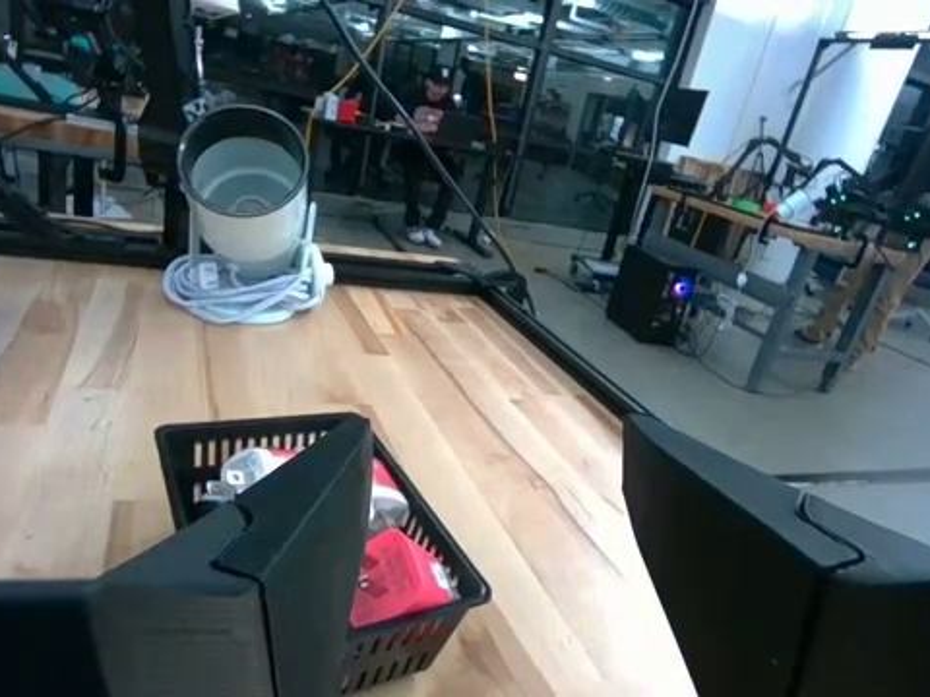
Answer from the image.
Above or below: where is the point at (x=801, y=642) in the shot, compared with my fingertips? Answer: below
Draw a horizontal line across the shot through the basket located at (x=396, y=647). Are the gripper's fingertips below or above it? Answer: above
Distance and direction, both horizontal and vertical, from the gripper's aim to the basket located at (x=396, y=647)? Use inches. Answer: 1.3 inches to the left, 5.8 inches down
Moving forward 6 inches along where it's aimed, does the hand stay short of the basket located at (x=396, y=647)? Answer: no
